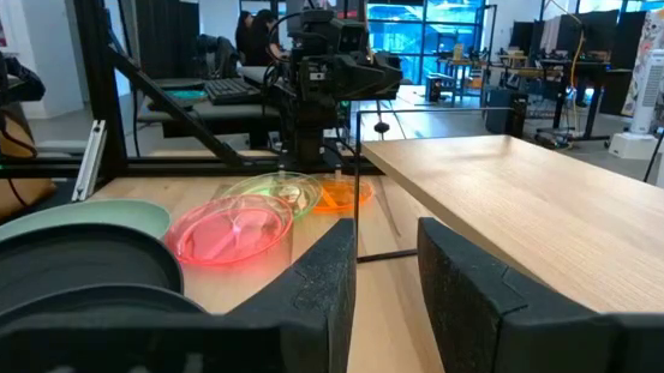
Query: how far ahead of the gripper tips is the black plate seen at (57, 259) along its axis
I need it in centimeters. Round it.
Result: Roughly 21 cm.
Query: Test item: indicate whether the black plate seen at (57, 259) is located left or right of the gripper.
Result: The answer is left.
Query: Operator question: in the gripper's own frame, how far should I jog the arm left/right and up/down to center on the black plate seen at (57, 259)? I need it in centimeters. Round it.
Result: The gripper should go 29 cm left and 16 cm down.
